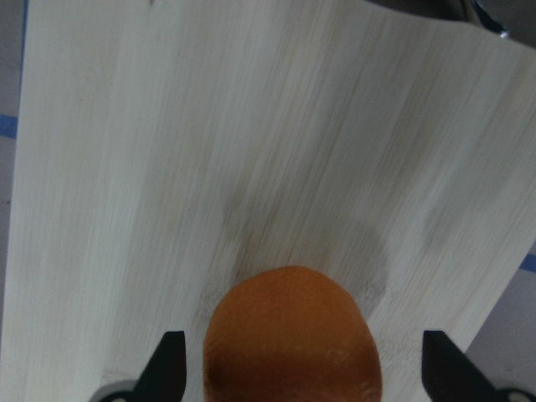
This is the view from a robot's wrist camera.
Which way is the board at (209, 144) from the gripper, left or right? Easy: left.
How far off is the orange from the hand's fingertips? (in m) The gap is 0.029 m.
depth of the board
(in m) Looks like 0.164 m.
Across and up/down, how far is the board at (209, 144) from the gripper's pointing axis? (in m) Shift 0.038 m left and 0.081 m up.
